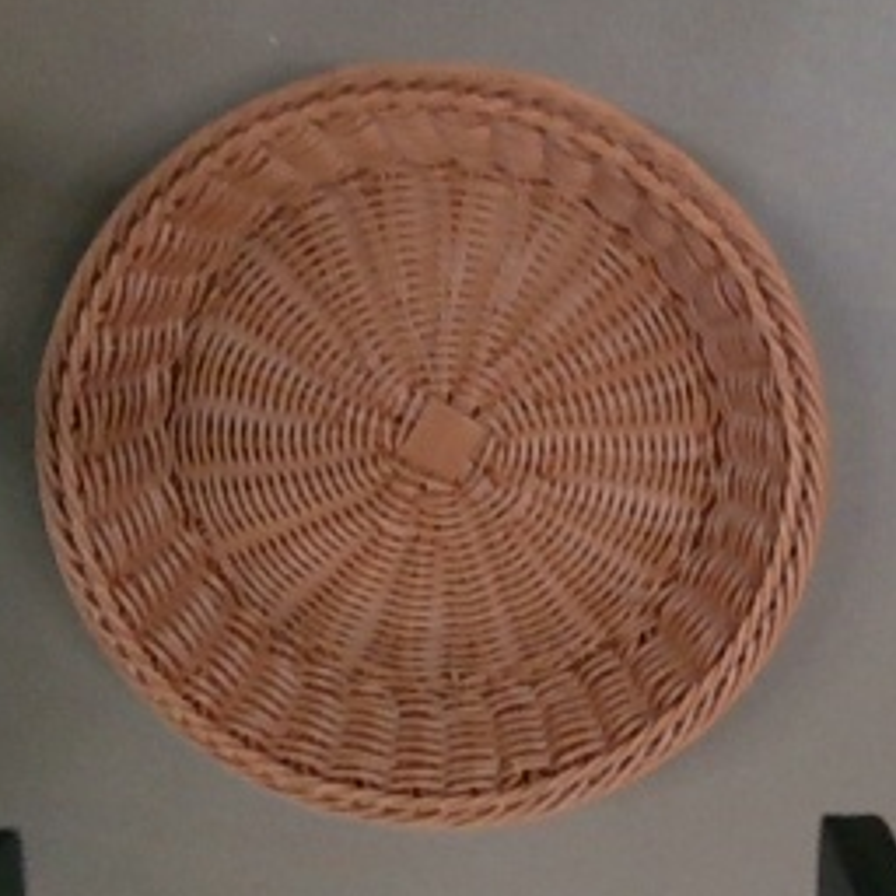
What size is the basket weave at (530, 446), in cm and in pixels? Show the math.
True span ≈ 29.0 cm
Endpoints: (40, 446), (824, 446)
Span in the image = 824 − 40 = 784 px
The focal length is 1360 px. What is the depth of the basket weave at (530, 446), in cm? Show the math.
Distance = focal length × true span ÷ span in the image = 1360 × 29.0 ÷ 784 = 50.3 cm
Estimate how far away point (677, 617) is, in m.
0.549
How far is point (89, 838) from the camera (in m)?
0.592
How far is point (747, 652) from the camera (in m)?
0.522
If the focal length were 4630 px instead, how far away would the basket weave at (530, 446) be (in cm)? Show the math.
Distance = focal length × true span ÷ span in the image = 4630 × 29.0 ÷ 784 = 171.3 cm
